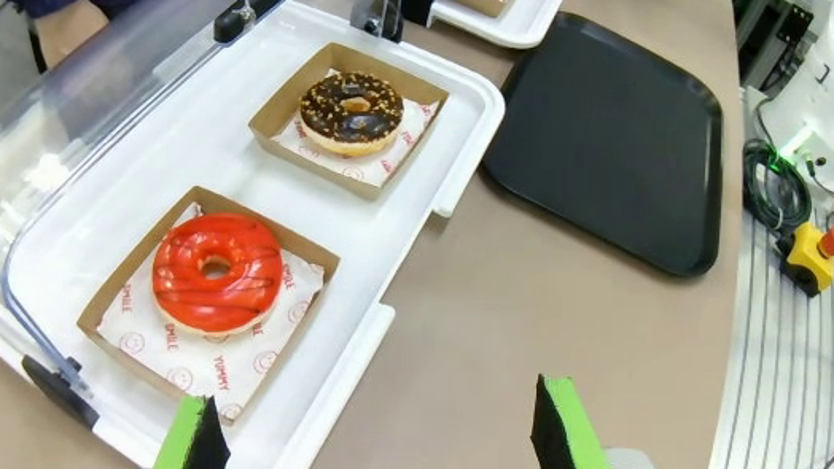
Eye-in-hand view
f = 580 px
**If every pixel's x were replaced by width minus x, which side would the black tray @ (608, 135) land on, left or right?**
left

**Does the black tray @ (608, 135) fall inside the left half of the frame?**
no

